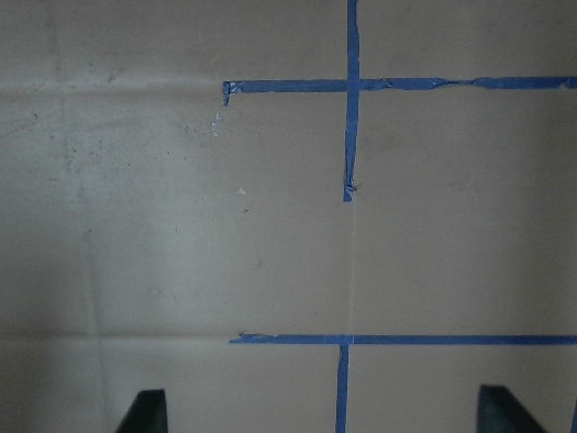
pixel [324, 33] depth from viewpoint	0.42 m.
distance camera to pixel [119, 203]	0.47 m.
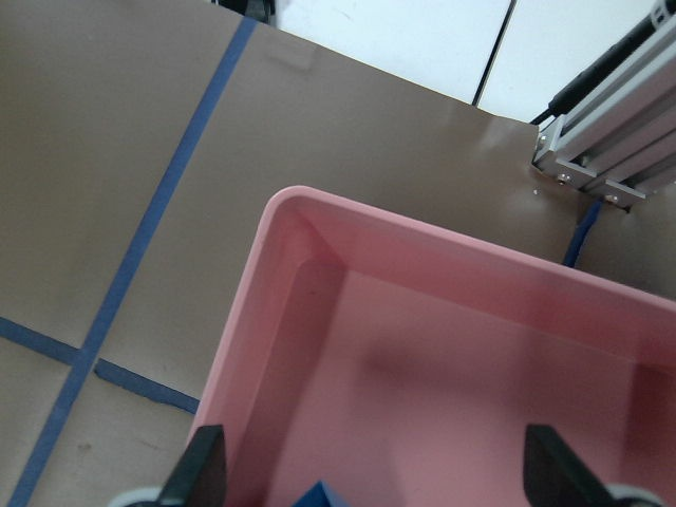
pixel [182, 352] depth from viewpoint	0.29 m.
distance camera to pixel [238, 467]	0.28 m.
